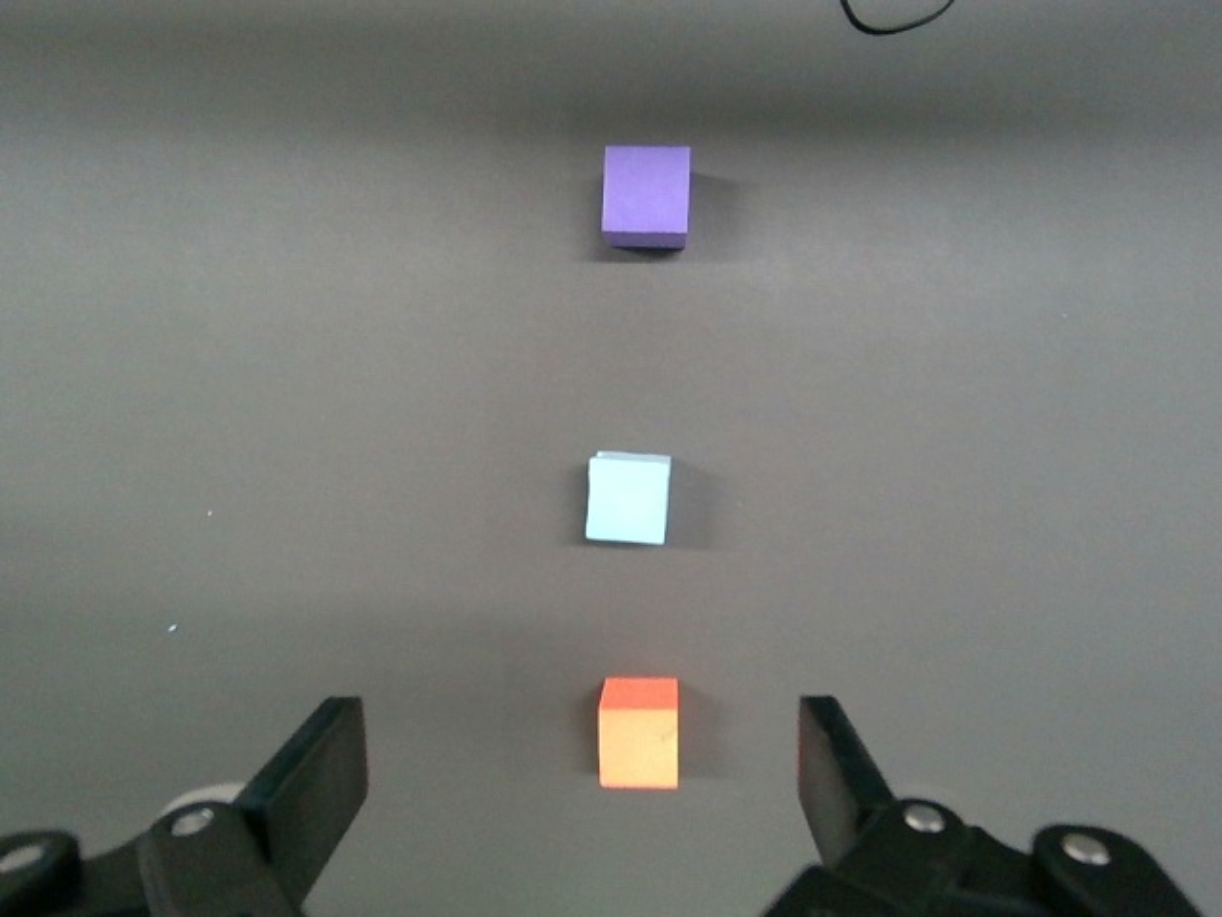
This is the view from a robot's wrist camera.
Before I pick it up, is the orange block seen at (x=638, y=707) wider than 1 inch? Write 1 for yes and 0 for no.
1
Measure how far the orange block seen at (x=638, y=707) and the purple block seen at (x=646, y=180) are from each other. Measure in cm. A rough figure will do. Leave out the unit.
40
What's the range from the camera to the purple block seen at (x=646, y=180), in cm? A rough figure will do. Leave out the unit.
53
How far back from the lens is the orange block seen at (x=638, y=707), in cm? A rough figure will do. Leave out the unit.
58
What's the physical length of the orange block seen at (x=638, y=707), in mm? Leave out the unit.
83
